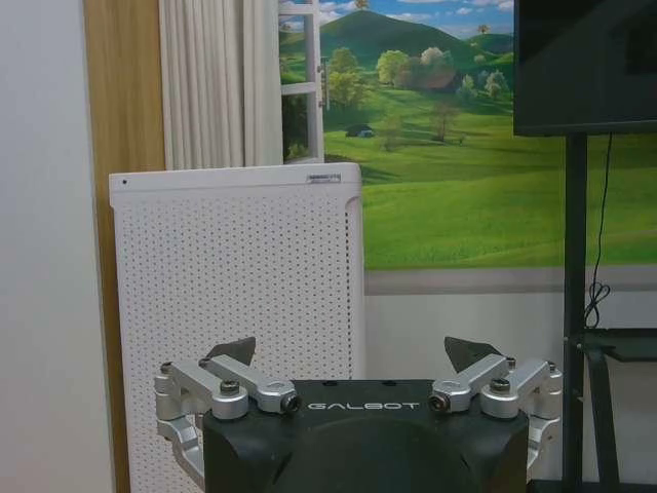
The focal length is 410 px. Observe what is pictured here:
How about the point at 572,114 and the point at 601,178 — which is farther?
the point at 601,178

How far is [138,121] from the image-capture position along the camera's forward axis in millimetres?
1120

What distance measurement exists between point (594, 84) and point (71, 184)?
130.2 cm

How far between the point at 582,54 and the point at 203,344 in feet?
3.803

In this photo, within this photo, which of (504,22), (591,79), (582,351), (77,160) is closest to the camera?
(77,160)

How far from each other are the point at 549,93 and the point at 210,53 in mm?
970

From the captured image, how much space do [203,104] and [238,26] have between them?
0.860ft

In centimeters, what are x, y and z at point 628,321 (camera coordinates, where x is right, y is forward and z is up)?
(95.9, 128.5, -21.9)

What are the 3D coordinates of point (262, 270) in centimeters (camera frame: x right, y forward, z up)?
(-14.7, 87.6, -3.7)

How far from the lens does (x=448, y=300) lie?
1.350 metres

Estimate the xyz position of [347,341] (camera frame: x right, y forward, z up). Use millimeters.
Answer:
(37, 863, -188)

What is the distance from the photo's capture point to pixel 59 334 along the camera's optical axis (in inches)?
38.12

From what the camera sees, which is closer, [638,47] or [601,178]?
[638,47]

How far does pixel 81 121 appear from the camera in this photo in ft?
3.028

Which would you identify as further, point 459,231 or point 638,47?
point 459,231

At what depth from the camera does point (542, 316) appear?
1315 millimetres

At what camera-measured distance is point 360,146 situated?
4.413 feet

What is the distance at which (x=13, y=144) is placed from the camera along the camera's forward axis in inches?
37.29

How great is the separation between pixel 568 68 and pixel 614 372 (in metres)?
0.951

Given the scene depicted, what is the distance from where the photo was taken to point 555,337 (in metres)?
1.315

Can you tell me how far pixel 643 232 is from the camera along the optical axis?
1.256m

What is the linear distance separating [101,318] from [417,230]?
0.950 metres

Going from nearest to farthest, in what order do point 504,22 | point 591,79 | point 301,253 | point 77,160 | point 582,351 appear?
point 301,253 < point 77,160 < point 591,79 < point 582,351 < point 504,22
